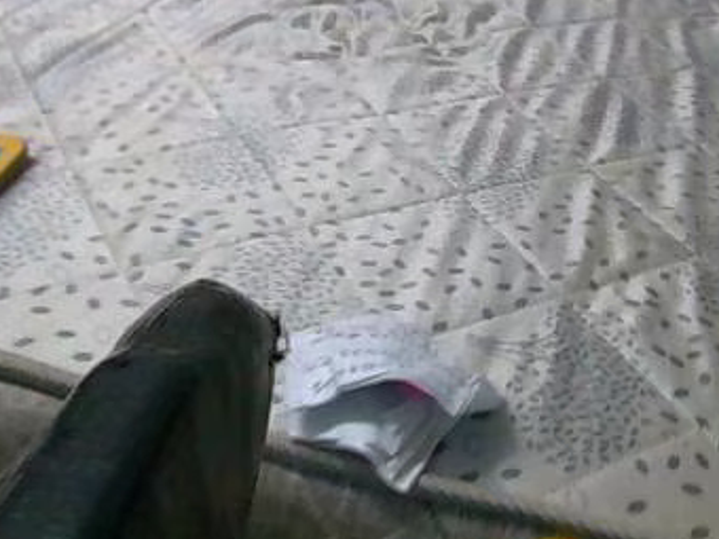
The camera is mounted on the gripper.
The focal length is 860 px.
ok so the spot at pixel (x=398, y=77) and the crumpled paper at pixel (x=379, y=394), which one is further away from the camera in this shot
the spot at pixel (x=398, y=77)

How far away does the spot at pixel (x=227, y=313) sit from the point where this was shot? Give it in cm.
about 9.0 centimeters

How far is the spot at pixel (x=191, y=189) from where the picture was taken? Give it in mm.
about 495 millimeters

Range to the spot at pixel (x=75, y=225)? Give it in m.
about 0.465 meters

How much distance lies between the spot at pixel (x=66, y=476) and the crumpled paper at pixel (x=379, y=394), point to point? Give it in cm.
about 27.8 centimeters

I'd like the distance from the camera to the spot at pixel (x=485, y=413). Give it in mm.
about 373 millimeters

